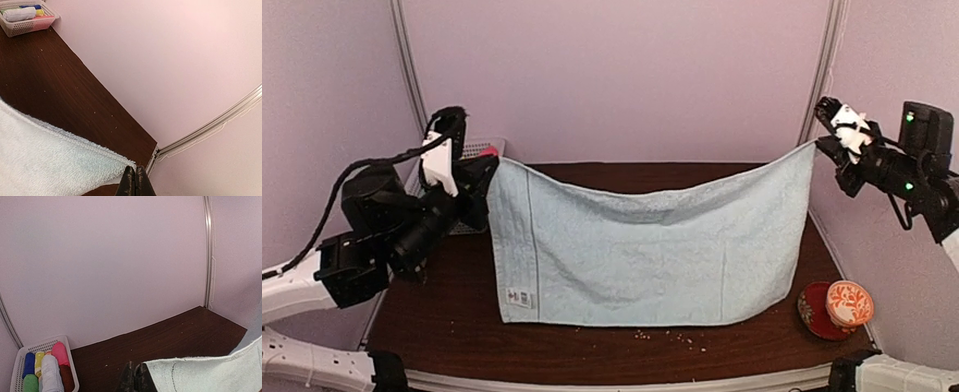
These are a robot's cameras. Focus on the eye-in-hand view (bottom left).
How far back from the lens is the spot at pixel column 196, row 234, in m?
Looks like 0.732 m.
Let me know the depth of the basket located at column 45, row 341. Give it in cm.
About 53.5 cm.
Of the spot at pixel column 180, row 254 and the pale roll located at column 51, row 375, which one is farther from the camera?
The spot at pixel column 180, row 254, it's more distant.
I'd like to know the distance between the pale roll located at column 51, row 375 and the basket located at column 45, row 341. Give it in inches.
Around 10.2 in.
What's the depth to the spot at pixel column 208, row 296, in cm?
Depth: 91.2 cm.
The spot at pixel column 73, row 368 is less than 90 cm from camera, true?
yes
